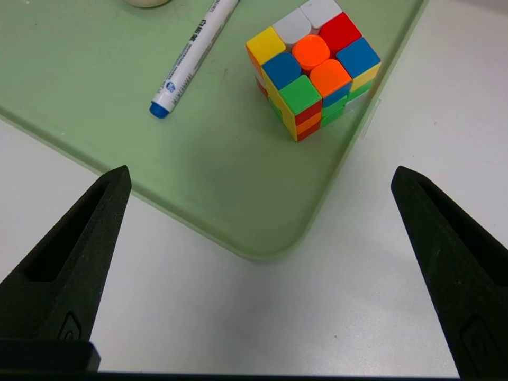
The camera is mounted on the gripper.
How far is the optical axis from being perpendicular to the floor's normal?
80 deg
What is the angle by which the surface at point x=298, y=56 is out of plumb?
87 deg
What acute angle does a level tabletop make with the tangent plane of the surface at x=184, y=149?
0 deg
